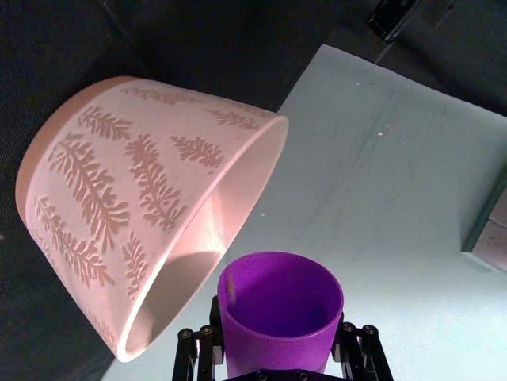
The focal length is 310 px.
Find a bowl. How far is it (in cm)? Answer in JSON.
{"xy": [118, 182], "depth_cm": 10.9}
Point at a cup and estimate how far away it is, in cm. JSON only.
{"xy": [278, 317], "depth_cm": 16.1}
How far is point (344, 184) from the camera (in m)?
0.748
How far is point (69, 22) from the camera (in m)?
0.114
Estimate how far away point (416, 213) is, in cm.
73.0
